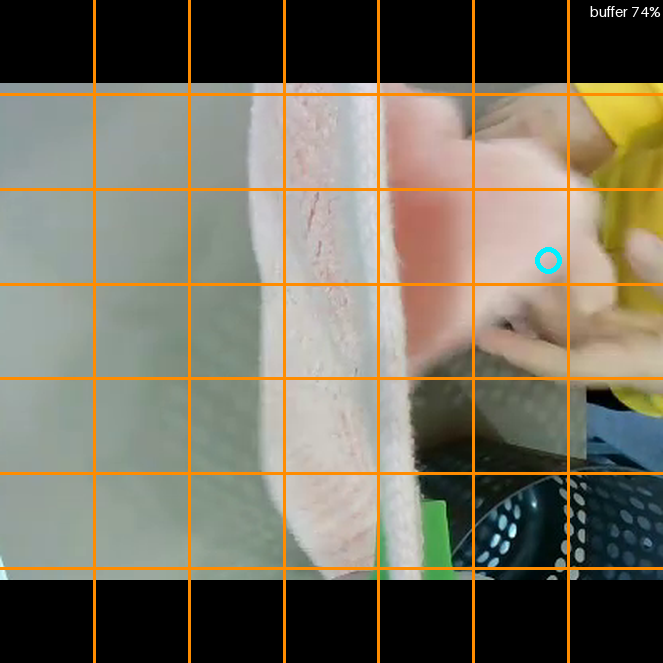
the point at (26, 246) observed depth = 444 millimeters
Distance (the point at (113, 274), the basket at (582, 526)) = 483 millimeters
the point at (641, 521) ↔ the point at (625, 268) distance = 237 millimeters
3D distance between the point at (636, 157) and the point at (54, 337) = 546 millimeters
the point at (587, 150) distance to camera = 451 millimeters
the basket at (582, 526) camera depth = 493 millimeters
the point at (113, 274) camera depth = 460 millimeters
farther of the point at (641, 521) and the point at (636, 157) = the point at (636, 157)
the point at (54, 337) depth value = 452 millimeters
